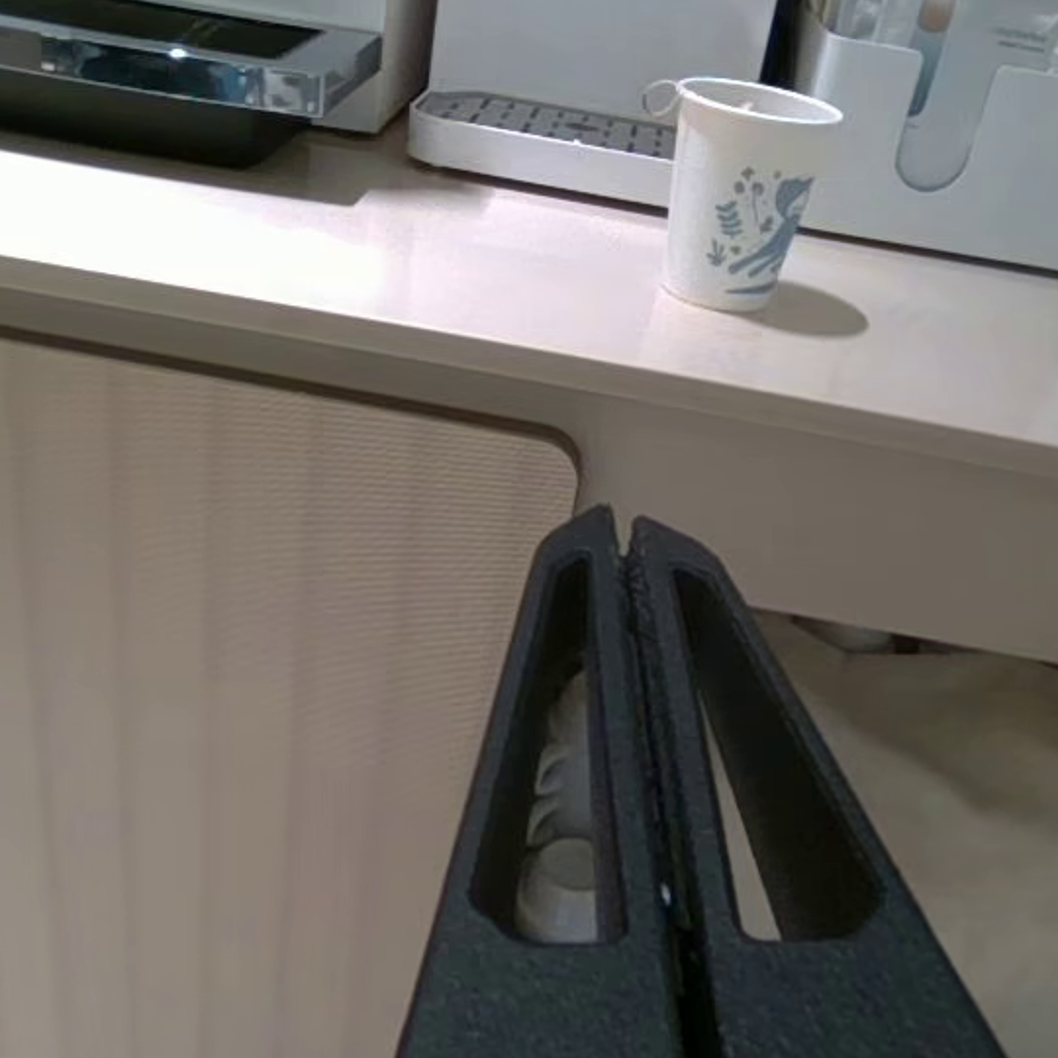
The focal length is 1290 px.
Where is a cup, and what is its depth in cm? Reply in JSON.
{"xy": [751, 128], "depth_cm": 54.1}
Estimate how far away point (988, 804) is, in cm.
81.8
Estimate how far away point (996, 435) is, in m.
0.52
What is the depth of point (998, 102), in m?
0.68
